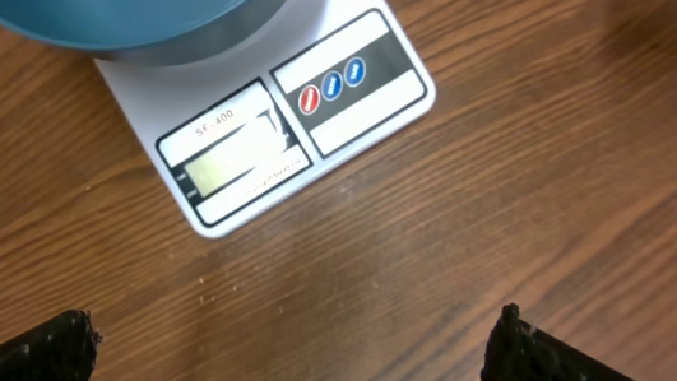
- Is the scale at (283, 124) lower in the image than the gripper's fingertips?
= no
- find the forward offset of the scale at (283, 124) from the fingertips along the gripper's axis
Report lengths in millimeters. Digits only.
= 143
